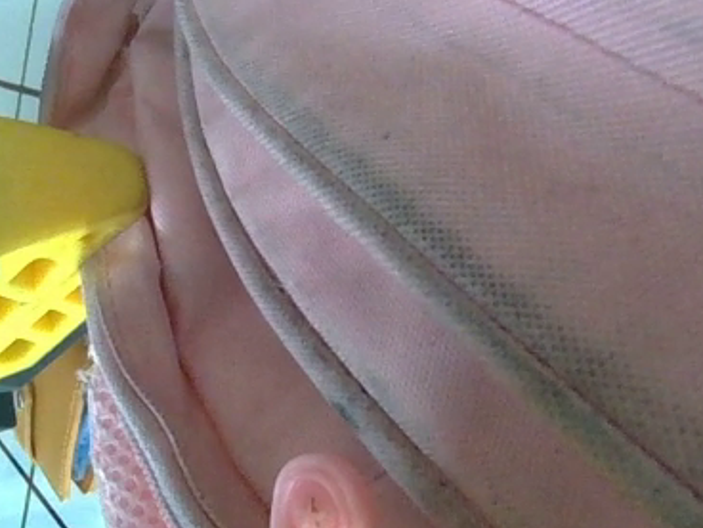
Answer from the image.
**Question:** Depth to the spot at column 113, row 22, please. A rough figure will do.
**Answer:** Approx. 0.17 m.

**Question:** Compute the depth of the spot at column 346, row 176 in camera coordinates. A rough figure will do.
**Answer:** Approx. 0.11 m.

**Question:** Estimate the distance between the camera and the spot at column 90, row 525. A rough figure will do.
**Answer:** Approx. 0.33 m.

**Question:** What's the depth to the spot at column 348, row 85? A rough figure will do.
**Answer:** Approx. 0.11 m.

**Question:** Depth reading at the spot at column 211, row 94? A rough figure will do.
**Answer:** Approx. 0.13 m.

